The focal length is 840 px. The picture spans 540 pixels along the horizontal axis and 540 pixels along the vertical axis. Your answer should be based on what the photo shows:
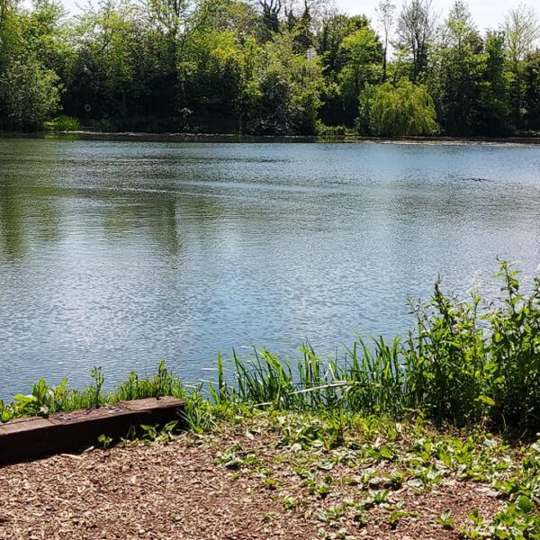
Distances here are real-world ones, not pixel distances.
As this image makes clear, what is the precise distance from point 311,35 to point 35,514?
6206 centimetres

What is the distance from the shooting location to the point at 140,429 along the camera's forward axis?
3.70 m

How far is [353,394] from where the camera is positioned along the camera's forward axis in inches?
169

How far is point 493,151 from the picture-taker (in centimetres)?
3575

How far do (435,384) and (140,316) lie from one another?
118 inches

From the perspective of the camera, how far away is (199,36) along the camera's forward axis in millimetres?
50781

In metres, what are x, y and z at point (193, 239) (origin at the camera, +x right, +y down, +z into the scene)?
(-0.96, -0.38, 10.57)

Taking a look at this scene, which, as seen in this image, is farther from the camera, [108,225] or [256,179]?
[256,179]

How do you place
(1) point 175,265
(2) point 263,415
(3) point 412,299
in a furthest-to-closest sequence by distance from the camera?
(1) point 175,265 > (3) point 412,299 > (2) point 263,415

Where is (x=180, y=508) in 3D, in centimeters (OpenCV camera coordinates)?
(-32, 84, 296)

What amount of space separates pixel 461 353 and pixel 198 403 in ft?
4.23

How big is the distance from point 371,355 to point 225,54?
4619cm

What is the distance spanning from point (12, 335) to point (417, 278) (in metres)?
4.04

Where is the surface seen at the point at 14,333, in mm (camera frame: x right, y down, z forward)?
(-1787, 444, 5891)

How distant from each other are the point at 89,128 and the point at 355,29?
2347 cm

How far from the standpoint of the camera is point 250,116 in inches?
1917

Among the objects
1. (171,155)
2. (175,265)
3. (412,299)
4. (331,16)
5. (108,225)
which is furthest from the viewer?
(331,16)

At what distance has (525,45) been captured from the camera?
59.5 meters

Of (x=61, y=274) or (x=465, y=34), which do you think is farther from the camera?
(x=465, y=34)

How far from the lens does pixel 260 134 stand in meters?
48.5

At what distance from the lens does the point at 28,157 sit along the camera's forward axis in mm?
24625

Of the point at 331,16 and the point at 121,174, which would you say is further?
the point at 331,16

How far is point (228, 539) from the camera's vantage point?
272 cm
